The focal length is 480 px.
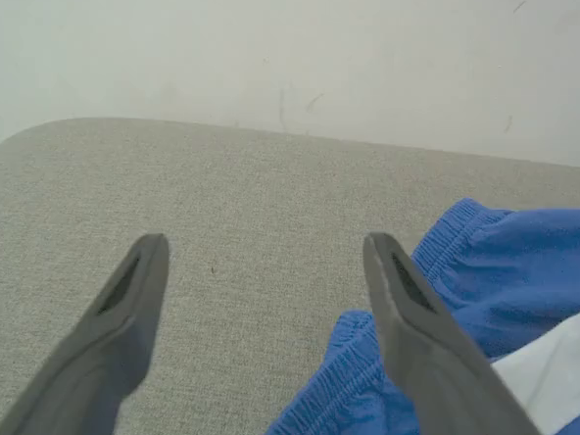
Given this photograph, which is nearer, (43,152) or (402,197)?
(402,197)

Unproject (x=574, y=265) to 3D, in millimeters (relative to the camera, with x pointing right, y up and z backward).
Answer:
(140, -24, -236)

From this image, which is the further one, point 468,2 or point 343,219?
point 468,2

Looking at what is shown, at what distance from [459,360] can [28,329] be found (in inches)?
9.36

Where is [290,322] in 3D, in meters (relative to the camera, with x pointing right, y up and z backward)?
(0.000, -0.055, -0.251)

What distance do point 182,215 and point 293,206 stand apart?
78mm

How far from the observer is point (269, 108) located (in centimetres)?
59.4

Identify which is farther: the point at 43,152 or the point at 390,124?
the point at 390,124

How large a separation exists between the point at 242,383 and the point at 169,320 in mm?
55

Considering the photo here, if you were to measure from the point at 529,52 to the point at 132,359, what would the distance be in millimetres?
556

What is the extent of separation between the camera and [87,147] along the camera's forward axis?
432mm

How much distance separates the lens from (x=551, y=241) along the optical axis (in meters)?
0.239

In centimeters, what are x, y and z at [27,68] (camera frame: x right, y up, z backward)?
(-34.0, 19.3, -60.6)

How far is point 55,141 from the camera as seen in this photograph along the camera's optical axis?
1.470 ft

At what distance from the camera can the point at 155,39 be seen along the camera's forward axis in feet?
1.848

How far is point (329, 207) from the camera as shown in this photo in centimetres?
34.5

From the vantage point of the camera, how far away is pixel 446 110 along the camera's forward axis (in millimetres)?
562

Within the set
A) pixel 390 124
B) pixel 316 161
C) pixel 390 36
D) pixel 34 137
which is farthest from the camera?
pixel 390 124

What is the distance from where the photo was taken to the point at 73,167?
15.64 inches

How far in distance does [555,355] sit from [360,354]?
7.2 centimetres

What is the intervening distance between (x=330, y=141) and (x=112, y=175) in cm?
20.4

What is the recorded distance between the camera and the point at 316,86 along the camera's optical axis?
56.9cm

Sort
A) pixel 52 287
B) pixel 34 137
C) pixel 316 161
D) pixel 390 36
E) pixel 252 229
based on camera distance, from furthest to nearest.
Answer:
pixel 390 36 > pixel 34 137 > pixel 316 161 > pixel 252 229 > pixel 52 287
